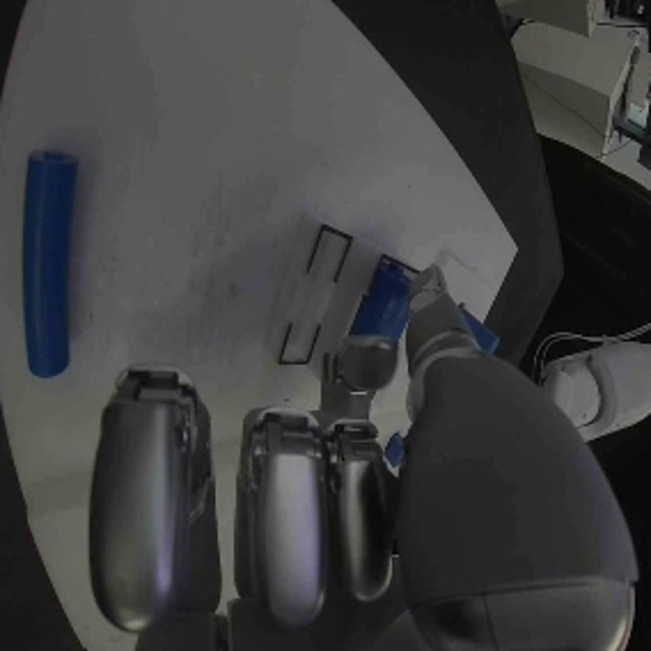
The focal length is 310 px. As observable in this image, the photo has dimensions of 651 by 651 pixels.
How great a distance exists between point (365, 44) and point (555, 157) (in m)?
1.54

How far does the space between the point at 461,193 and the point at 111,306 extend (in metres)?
0.21

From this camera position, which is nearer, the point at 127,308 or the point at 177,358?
the point at 127,308

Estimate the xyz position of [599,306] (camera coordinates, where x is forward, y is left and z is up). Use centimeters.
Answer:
(93.3, -109.7, 10.7)

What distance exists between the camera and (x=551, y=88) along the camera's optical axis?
3.254ft

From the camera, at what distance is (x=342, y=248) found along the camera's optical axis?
14.2 cm

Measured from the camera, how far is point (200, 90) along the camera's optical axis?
0.09 meters

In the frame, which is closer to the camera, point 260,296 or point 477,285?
point 260,296

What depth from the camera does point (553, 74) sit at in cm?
93.8

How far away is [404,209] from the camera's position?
0.17 meters

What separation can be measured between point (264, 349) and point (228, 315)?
0.090 ft

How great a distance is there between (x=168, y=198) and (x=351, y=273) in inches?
3.40

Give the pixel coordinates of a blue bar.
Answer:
[49, 260]

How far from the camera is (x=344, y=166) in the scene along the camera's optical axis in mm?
138

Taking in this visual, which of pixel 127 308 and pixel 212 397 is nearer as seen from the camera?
pixel 127 308

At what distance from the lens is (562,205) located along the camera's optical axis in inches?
42.57

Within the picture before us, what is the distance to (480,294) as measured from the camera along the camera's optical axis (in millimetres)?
289

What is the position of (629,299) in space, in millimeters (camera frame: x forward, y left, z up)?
(844, -1193, 138)
